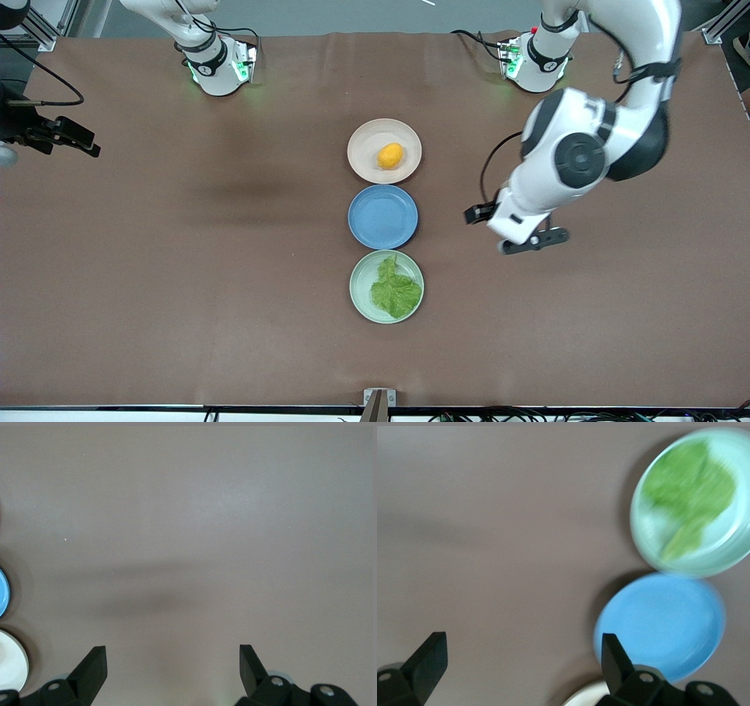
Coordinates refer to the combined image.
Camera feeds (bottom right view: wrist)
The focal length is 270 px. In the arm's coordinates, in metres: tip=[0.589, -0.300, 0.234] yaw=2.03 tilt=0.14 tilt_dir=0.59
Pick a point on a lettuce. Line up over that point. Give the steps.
Lettuce: pixel (688, 493)
Going straight down, the gripper lands at: (530, 552)
Gap right in the image: about 0.222 m
Gap up in the image: about 0.083 m
Image right, in the arm's axes = (cos(yaw), sin(yaw)) = (cos(2.03), sin(2.03)) = (-0.443, 0.896)
Image up, in the arm's axes = (-sin(yaw), cos(yaw)) = (-0.896, -0.443)
Move = gap right * image right + gap up * image up = 0.222 * (-0.443, 0.896) + 0.083 * (-0.896, -0.443) = (-0.173, 0.162) m
New position = tip + move = (0.589, -0.300) + (-0.173, 0.162) = (0.416, -0.138) m
Distance to move = sqrt((-0.173)^2 + 0.162^2) = 0.237 m
Already lined up (within 0.02 m)? 0.237 >= 0.02, so no
